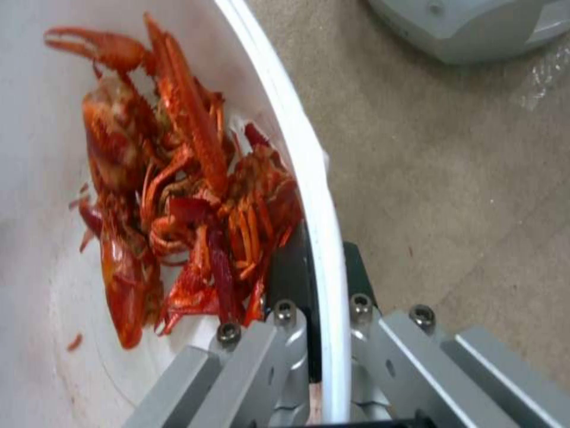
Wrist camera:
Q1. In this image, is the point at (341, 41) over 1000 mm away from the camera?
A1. No.

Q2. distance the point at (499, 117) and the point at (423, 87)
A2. It comes to 156 mm.

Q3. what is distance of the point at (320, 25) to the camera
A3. That's 749 mm.

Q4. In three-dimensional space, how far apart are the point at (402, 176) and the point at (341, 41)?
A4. That's roughly 300 mm.

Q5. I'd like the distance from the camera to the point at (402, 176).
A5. Roughly 656 mm.

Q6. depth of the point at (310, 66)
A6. It's roughly 759 mm from the lens.

